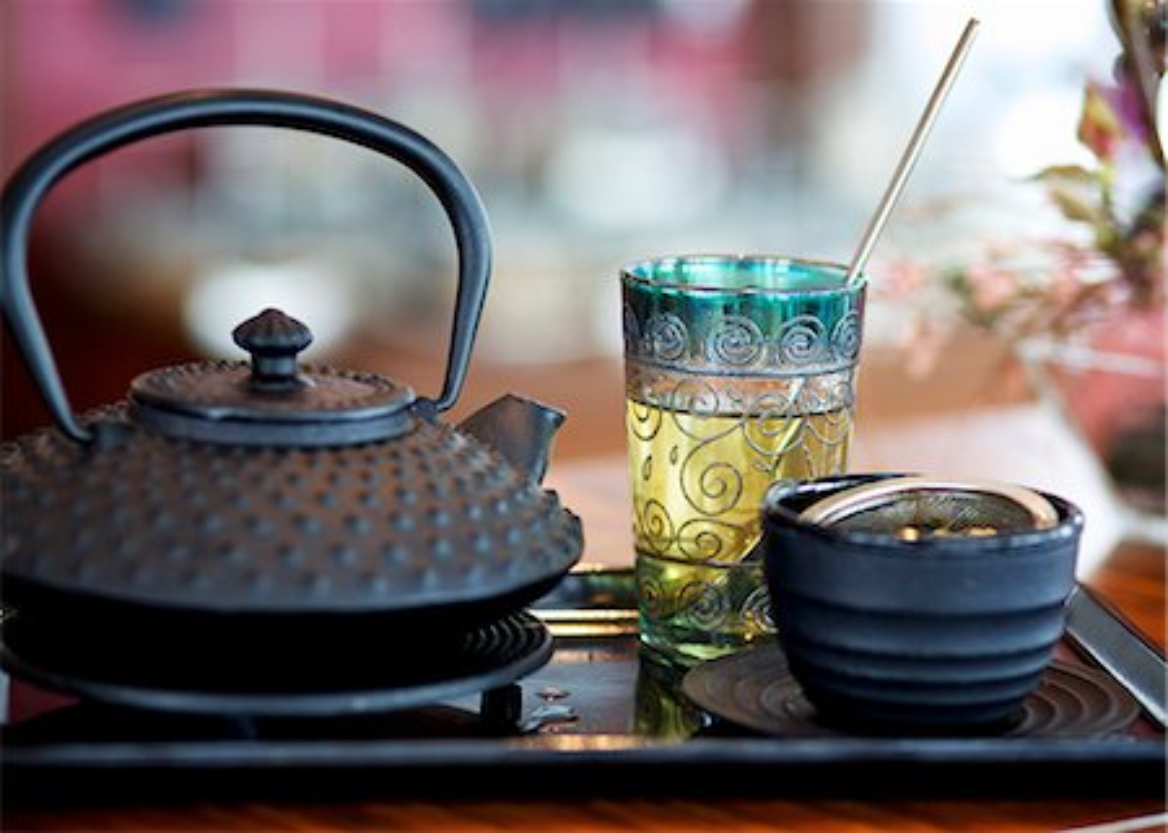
<question>Would the glass tumbler make it through a 20 centimetres-wide passage?</question>
<answer>Yes.</answer>
<question>Would the black ceramic cup make it through a 20 centimetres-wide passage?</question>
<answer>Yes.</answer>
<question>Give the depth of the teal rim of glass seen at (743,315) relative to the camera.</question>
<answer>88.6 centimetres.</answer>
<question>What would the glass tumbler measure tip to tip?</question>
<answer>11.6 centimetres.</answer>
